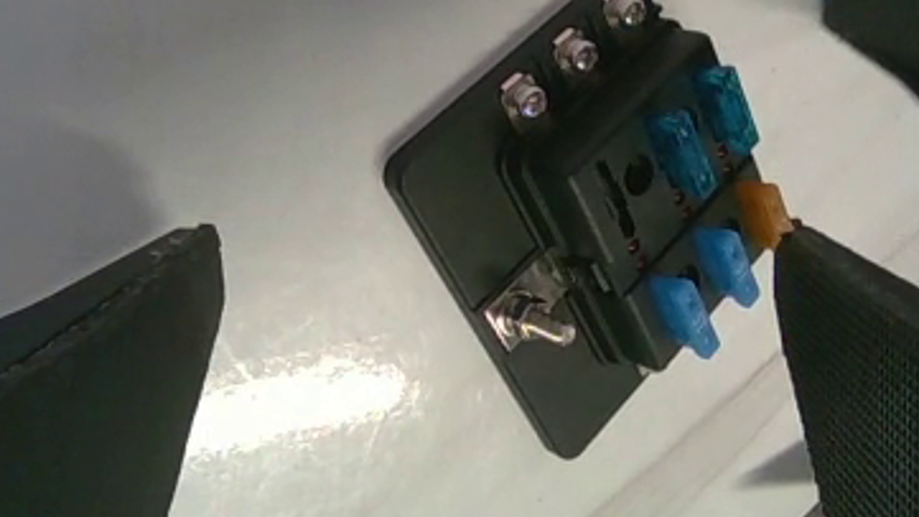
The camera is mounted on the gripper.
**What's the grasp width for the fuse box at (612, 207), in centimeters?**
7.0

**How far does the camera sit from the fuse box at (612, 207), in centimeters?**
18.8

